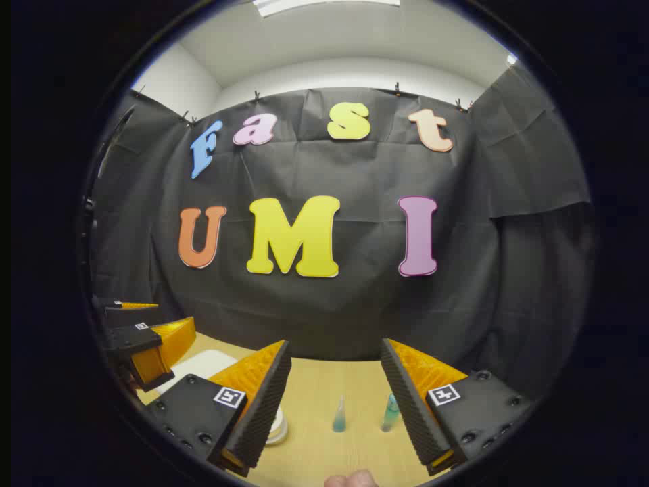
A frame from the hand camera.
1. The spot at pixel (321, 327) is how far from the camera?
726 millimeters
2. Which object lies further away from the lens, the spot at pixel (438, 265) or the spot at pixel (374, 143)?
the spot at pixel (374, 143)
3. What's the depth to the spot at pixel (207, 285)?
848 millimeters
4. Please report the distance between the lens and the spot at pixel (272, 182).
858 millimeters
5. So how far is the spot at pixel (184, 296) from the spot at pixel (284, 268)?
595 millimeters
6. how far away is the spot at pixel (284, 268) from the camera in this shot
782 millimeters
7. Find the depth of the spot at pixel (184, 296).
866 millimeters
